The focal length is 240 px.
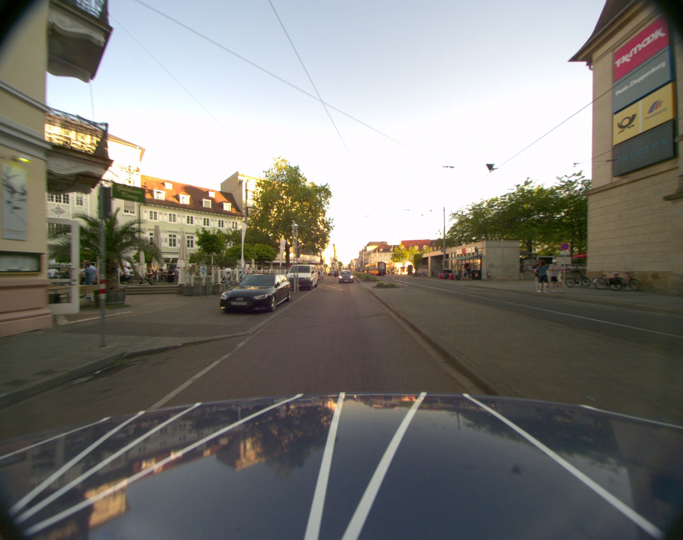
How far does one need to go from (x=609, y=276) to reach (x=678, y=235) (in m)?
5.02

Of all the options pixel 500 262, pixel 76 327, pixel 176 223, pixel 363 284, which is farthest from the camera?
pixel 176 223

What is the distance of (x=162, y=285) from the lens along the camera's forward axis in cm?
1701

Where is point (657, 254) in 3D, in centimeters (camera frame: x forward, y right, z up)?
(1350, 1769, 104)

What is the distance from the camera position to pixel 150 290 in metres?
14.3

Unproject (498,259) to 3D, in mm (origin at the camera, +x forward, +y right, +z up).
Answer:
(27973, 18167, 1528)

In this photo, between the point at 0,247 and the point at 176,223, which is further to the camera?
the point at 176,223

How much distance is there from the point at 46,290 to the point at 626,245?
26634 millimetres

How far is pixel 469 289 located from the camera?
702 inches

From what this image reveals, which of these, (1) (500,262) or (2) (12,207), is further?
(1) (500,262)

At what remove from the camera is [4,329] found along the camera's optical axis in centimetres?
513

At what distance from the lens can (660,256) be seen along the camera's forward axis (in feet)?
43.8

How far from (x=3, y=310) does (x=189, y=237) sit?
38943mm

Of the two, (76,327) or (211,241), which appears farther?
(211,241)

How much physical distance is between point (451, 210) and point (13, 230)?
4815 centimetres

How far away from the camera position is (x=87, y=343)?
17.6ft

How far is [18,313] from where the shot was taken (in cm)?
539

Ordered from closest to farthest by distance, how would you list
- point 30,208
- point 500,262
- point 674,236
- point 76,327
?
1. point 30,208
2. point 76,327
3. point 674,236
4. point 500,262

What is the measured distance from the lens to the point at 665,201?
11.9m

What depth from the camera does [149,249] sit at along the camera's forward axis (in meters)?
10.3

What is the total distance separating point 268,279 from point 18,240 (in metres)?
6.37

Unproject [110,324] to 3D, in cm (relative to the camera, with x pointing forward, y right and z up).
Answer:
(712, -690, -152)

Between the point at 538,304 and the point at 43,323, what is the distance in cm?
1624
